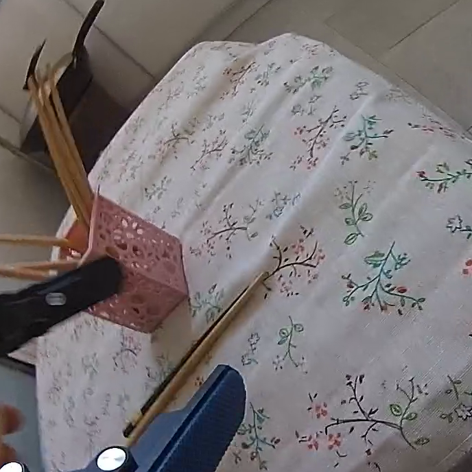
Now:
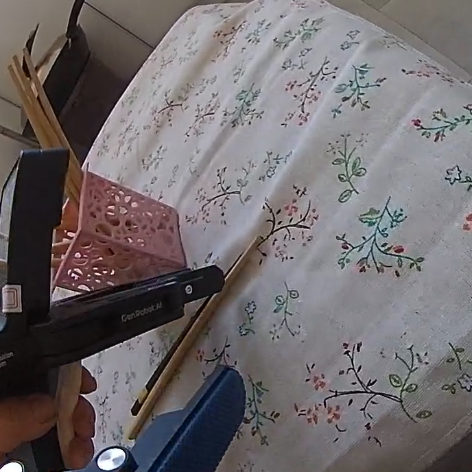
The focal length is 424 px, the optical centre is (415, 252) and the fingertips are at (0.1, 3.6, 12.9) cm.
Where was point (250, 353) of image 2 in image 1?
[252, 382]
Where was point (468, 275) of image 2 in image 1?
[466, 314]
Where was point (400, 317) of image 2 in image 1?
[402, 352]
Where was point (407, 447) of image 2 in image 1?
out of view
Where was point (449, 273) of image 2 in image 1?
[448, 312]
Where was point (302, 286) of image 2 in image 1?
[306, 321]
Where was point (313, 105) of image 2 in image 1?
[322, 151]
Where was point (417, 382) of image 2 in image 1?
[416, 411]
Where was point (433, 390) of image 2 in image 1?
[432, 418]
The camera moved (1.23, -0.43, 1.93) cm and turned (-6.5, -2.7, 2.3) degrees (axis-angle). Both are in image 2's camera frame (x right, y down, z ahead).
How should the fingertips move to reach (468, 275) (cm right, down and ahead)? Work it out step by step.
In image 1: (466, 314)
Lens distortion: small
With the camera's turn undone = (466, 314) rotated by (6.5, 2.7, -2.3) degrees = (487, 263)
Disparity in x = 487 - 468 = 19 px
Pixels from centre = 487 - 415 = 72 px
Depth = (focal length × move right - pixels from centre × move ahead) / disparity = (424 × 1.23 - 72 × 1.93) / 19 = (521.52 - 138.96) / 19 = 382.56 / 19 = 20.1 cm
Right of the camera = (x - centre x) × depth / focal length = (468 - 415) × 20.1 / 424 = 2.5 cm
Down from the camera = (y - centre y) × depth / focal length = (275 - 252) × 20.1 / 424 = 1.1 cm
From the fingertips = (right, down, depth) - fingertips = (2.5, 1.1, 20.1) - (0.1, 3.6, 12.9) = (2.4, -2.5, 7.2) cm
If I closed now, would that point be between the fingertips? no
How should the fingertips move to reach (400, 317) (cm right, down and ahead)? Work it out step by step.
In image 1: (402, 352)
Lens distortion: small
With the camera's turn undone = (402, 352) rotated by (6.5, 2.7, -2.3) degrees = (425, 302)
Disparity in x = 425 - 400 = 25 px
Pixels from centre = 425 - 415 = 10 px
Depth = (focal length × move right - pixels from centre × move ahead) / disparity = (424 × 1.23 - 10 × 1.93) / 25 = (521.52 - 19.3) / 25 = 502.22 / 25 = 20.1 cm
Right of the camera = (x - centre x) × depth / focal length = (400 - 415) × 20.1 / 424 = -0.7 cm
Down from the camera = (y - centre y) × depth / focal length = (317 - 252) × 20.1 / 424 = 3.1 cm
From the fingertips = (right, down, depth) - fingertips = (-0.7, 3.1, 20.1) - (0.1, 3.6, 12.9) = (-0.8, -0.5, 7.2) cm
If I closed now, would that point be between the fingertips? no
